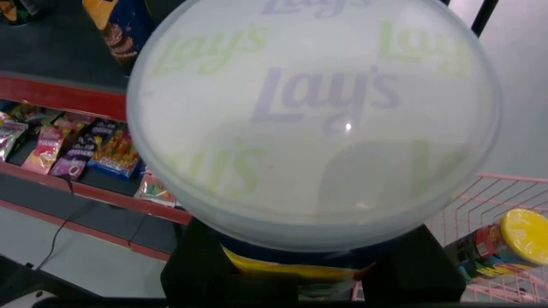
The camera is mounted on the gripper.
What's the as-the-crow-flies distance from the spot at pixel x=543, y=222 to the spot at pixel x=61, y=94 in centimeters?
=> around 68 cm
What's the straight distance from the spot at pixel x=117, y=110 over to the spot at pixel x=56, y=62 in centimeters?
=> around 17 cm
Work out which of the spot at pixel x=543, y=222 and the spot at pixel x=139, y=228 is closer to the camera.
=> the spot at pixel x=543, y=222
